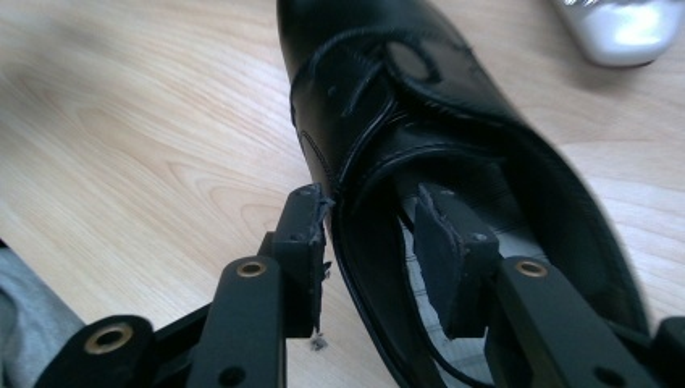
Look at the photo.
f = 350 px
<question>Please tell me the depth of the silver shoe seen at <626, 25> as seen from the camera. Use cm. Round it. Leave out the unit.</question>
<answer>16</answer>
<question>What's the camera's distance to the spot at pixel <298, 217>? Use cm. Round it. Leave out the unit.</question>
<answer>9</answer>
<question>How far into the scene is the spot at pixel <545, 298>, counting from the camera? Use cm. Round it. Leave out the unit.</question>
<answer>6</answer>
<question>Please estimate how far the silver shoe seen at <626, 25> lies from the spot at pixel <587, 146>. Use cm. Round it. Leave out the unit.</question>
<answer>6</answer>
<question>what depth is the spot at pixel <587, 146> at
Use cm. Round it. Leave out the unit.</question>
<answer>18</answer>
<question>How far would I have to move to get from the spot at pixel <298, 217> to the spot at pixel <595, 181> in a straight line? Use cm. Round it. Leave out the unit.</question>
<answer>16</answer>
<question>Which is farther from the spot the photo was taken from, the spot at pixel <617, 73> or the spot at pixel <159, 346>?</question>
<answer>spot at pixel <617, 73></answer>
